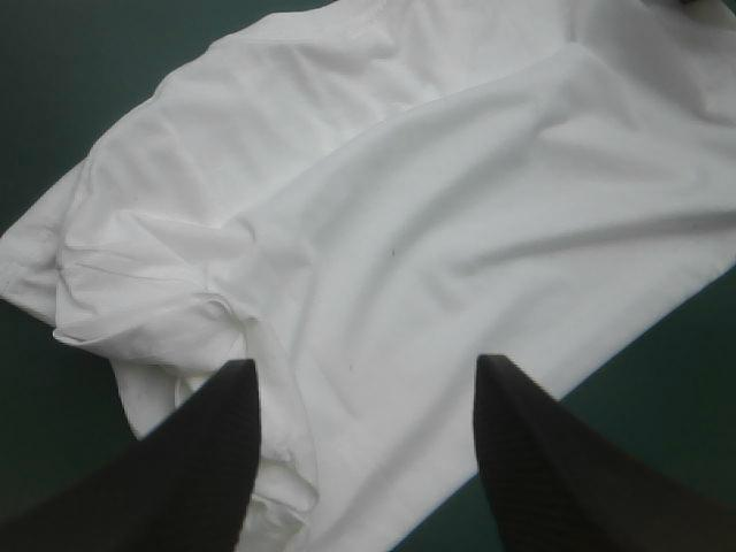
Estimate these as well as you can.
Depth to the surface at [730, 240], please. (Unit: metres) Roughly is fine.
0.42 metres.
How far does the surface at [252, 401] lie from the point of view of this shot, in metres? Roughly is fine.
0.11 metres.
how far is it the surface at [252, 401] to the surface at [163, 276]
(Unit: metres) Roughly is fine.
0.24 metres.
